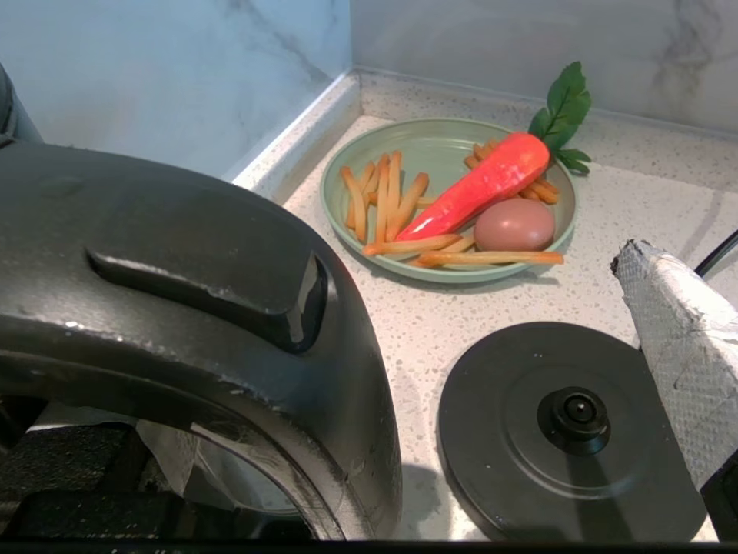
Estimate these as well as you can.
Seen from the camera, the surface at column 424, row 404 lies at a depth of 28.7cm.
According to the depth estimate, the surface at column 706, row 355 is 8.3cm from the camera.
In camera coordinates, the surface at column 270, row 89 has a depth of 39.6cm.
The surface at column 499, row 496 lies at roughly 23.6cm from the camera.
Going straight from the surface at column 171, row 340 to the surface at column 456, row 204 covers 31.9cm.
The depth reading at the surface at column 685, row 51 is 37.5cm.
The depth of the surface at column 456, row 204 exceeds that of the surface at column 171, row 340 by 30.1cm.
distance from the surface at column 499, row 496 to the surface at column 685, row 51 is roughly 36.3cm
